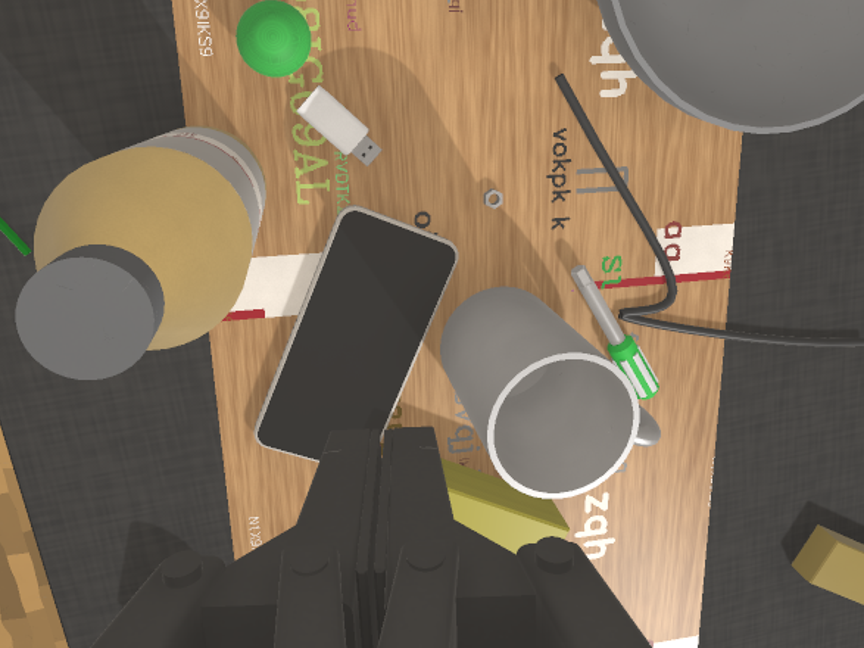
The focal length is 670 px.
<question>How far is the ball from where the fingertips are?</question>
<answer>approximately 9.6 inches</answer>
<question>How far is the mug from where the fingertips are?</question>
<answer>approximately 11.1 inches</answer>
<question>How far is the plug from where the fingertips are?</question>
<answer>approximately 10.1 inches</answer>
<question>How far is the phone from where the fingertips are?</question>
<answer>approximately 10.3 inches</answer>
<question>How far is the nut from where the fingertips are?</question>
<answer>approximately 10.8 inches</answer>
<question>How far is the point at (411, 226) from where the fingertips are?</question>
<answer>approximately 10.3 inches</answer>
